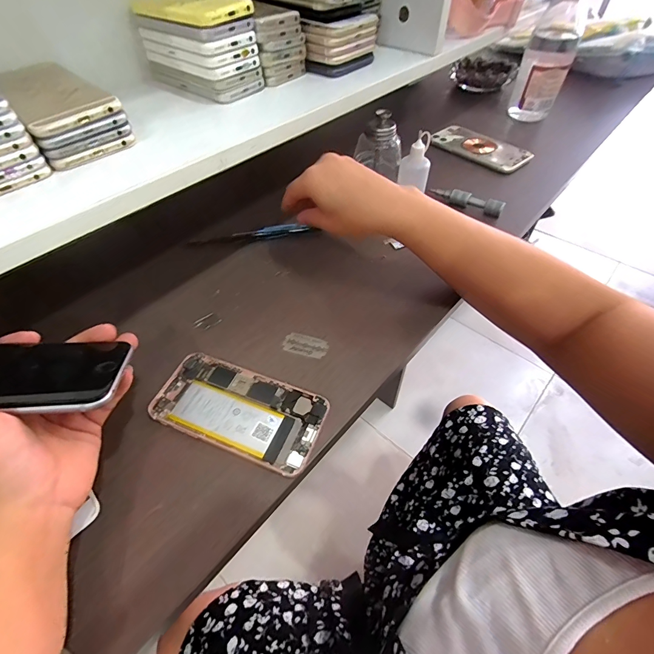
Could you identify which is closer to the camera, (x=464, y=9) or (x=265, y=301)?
(x=265, y=301)

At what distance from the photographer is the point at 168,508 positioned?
0.248 meters

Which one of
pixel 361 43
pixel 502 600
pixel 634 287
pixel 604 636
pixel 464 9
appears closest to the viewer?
pixel 604 636

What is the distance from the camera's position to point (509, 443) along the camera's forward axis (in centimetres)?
59.2

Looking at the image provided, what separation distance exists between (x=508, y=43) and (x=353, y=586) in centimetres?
115.4

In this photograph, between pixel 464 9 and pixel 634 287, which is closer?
pixel 464 9

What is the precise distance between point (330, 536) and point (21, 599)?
93.6cm

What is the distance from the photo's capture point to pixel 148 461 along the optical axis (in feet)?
0.867

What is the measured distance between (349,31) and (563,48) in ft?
1.344

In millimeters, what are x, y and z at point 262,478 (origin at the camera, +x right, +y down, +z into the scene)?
(-47, 110, 255)

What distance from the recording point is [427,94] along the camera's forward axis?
30.17 inches

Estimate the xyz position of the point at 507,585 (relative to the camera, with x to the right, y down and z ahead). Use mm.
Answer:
(114, 163, 223)

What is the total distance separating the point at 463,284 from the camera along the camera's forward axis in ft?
1.087

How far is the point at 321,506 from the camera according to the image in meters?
1.026

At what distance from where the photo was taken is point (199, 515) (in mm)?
247

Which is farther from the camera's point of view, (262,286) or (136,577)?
(262,286)

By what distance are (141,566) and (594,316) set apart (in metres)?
0.391

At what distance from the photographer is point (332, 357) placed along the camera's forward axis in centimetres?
32.0

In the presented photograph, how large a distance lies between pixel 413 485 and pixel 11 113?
2.249ft

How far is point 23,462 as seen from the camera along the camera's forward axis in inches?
7.18

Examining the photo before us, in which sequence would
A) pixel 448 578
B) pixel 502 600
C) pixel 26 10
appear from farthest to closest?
pixel 26 10 → pixel 448 578 → pixel 502 600

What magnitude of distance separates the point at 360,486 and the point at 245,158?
0.991 metres

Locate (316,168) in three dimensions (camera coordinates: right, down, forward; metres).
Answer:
(-0.009, -0.141, 0.314)
